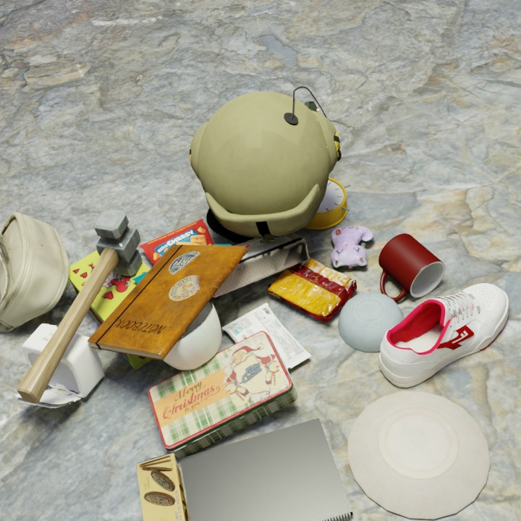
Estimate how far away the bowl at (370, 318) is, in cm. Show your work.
Opposite edges: (386, 294), (348, 345)
Physical size ≈ 9.9 cm
Size in the image = √((386 - 348)² + (345 - 294)²) = 64 px
Focal length ≈ 660 px
Distance = focal length · physical size / size in the image = 660 · 9.9 / 64 = 102.1 cm
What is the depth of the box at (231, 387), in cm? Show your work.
Opposite edges: (157, 427), (283, 362)
Physical size ≈ 20.8 cm
Size in the image = √((283 - 157)² + (427 - 362)²) = 142 px
Distance = focal length · physical size / size in the image = 660 · 20.8 / 142 = 96.7 cm
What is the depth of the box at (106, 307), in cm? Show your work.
Opposite edges: (80, 259), (150, 361)
Physical size ≈ 20.9 cm
Size in the image = √((150 - 80)² + (361 - 259)²) = 124 px
Distance = focal length · physical size / size in the image = 660 · 20.9 / 124 = 111.2 cm
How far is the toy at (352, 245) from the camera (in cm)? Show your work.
Opposite edges: (331, 237), (373, 237)
Physical size ≈ 7.4 cm
Size in the image = 373 - 331 = 42 px
Distance = focal length · physical size / size in the image = 660 · 7.4 / 42 = 116.3 cm
